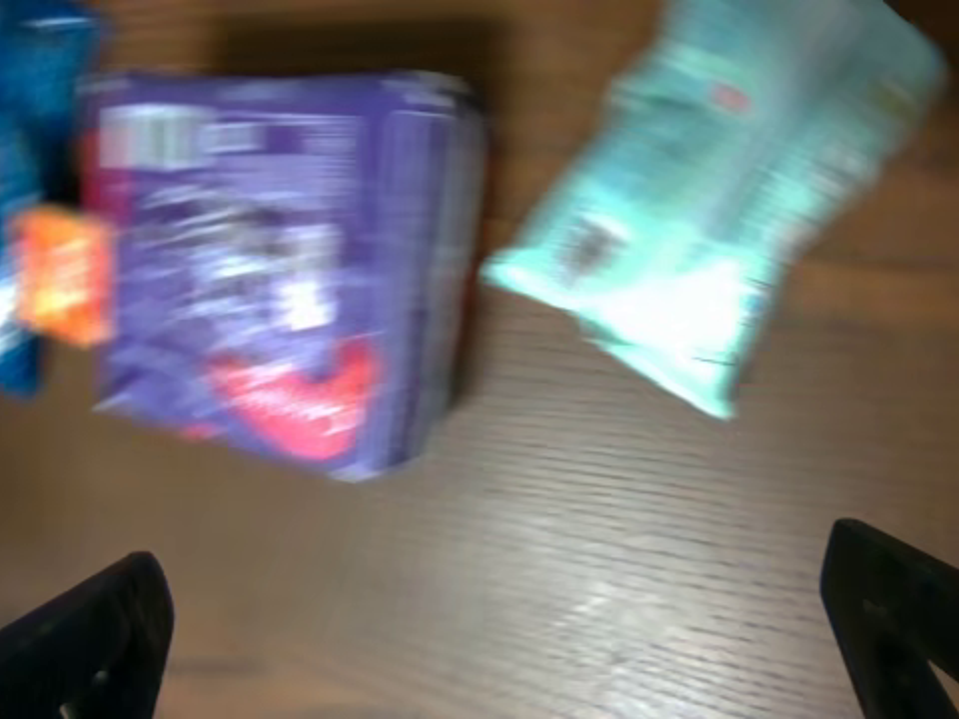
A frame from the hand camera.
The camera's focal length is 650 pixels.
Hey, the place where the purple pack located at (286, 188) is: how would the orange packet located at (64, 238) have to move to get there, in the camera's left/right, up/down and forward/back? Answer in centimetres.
Right by 11.5 centimeters; up by 0.2 centimeters; back by 7.1 centimeters.
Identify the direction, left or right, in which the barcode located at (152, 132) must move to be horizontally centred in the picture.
Right.
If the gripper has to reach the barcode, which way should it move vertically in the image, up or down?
Up.
